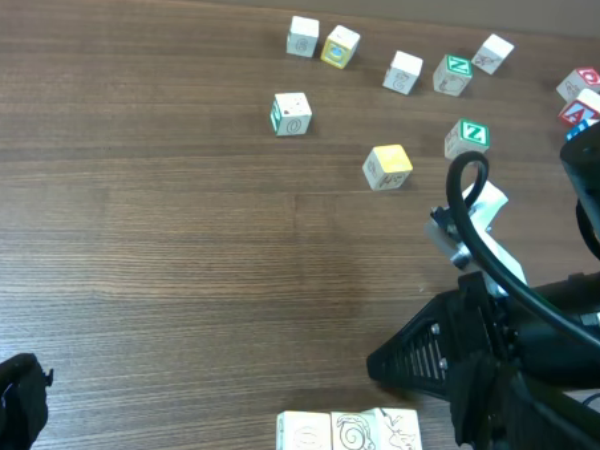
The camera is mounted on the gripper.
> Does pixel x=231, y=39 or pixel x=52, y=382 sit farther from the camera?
pixel x=231, y=39
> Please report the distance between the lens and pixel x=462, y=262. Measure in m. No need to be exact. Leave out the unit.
0.29
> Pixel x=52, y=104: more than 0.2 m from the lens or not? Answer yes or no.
Yes
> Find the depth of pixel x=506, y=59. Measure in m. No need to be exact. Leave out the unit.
0.58
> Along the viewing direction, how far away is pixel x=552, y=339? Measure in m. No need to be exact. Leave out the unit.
0.23
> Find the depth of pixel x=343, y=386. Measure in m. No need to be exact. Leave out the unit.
0.32
